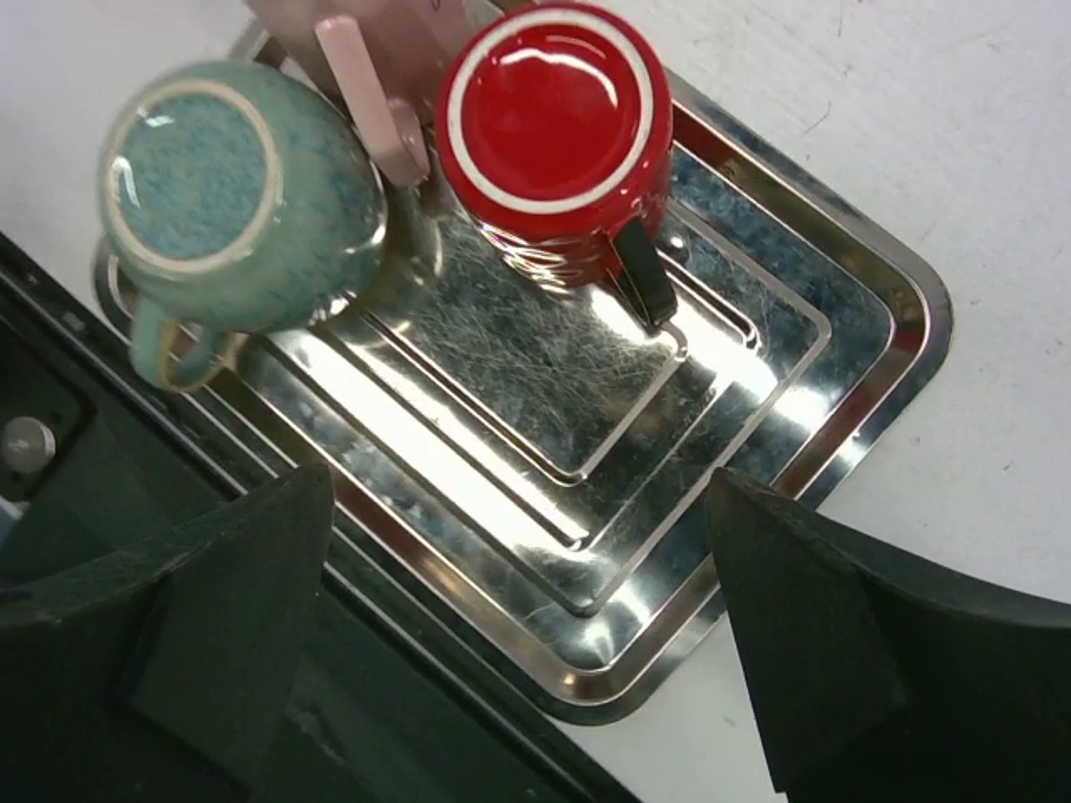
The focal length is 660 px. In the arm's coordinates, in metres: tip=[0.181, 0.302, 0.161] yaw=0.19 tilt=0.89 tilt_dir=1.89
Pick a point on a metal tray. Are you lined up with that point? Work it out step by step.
Metal tray: at (526, 444)
Going straight down, the gripper lands at: (580, 443)
Gap right in the image ≈ -0.025 m
Gap up in the image ≈ 0.000 m
Image right, in the arm's axes = (cos(yaw), sin(yaw)) = (cos(0.19), sin(0.19)) = (0.982, 0.189)
Image up, in the arm's axes = (-sin(yaw), cos(yaw)) = (-0.189, 0.982)
Move = gap right · image right + gap up · image up = -0.025 · (0.982, 0.189) + 0.000 · (-0.189, 0.982) = (-0.025, -0.005) m
New position = tip + move = (0.181, 0.302) + (-0.025, -0.005) = (0.156, 0.297) m
Distance to move = √((-0.025)² + (-0.005)²) = 0.025 m
Lined up (within 0.02 m)? 0.025 ≥ 0.02, so no
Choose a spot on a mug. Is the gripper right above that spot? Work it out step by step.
Mug: at (243, 201)
Going straight down, the gripper lands at: (580, 443)
Gap right in the image ≈ -0.115 m
Gap up in the image ≈ 0.091 m
Image right, in the arm's axes = (cos(yaw), sin(yaw)) = (cos(0.19), sin(0.19)) = (0.982, 0.189)
Image up, in the arm's axes = (-sin(yaw), cos(yaw)) = (-0.189, 0.982)
Move = gap right · image right + gap up · image up = -0.115 · (0.982, 0.189) + 0.091 · (-0.189, 0.982) = (-0.130, 0.068) m
New position = tip + move = (0.181, 0.302) + (-0.130, 0.068) = (0.051, 0.370) m
Distance to move = √((-0.130)² + 0.068²) = 0.147 m
Lined up (within 0.02 m)? 0.147 ≥ 0.02, so no
